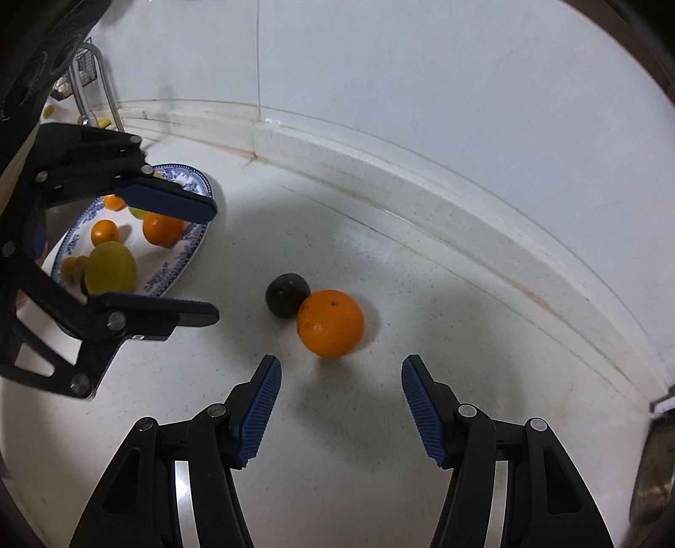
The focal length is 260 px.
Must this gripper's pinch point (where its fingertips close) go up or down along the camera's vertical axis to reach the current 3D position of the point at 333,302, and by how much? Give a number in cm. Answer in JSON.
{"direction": "up", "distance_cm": 2.9}

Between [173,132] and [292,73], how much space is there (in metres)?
0.262

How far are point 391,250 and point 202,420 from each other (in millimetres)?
189

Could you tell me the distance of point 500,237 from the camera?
0.624ft

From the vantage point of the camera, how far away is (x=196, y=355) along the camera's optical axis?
0.155 m

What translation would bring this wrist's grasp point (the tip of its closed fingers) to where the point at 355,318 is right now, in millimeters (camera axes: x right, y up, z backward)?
(7, 20, -19)

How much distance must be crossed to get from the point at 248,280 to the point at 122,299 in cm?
11.6

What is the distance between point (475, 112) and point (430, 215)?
0.334ft

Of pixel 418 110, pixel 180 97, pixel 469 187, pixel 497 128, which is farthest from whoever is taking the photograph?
pixel 180 97

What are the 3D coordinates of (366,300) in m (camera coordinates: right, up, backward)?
(0.018, -0.008, -0.191)

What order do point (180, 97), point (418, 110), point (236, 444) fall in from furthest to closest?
1. point (180, 97)
2. point (418, 110)
3. point (236, 444)

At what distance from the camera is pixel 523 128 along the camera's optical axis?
0.404 feet

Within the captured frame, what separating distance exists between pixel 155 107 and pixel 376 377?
1.694 ft

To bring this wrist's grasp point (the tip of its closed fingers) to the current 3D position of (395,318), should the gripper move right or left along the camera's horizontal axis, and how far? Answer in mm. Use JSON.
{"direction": "right", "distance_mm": 39}

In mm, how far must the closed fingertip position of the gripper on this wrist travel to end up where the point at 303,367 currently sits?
43

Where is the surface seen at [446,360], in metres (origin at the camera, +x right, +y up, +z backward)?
(0.076, -0.051, -0.173)

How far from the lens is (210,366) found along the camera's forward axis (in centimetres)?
15.3

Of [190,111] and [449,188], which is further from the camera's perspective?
[190,111]

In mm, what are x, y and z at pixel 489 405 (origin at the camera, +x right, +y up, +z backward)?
(111, -86, -158)

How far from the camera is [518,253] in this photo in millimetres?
189

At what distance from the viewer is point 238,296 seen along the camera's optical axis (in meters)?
0.181

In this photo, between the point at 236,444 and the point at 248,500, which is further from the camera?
the point at 248,500

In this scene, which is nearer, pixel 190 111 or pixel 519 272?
pixel 519 272

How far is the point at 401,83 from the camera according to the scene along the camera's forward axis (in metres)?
0.147

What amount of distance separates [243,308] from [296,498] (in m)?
0.134

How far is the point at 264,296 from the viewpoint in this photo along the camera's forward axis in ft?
0.601

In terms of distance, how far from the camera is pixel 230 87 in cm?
21.1
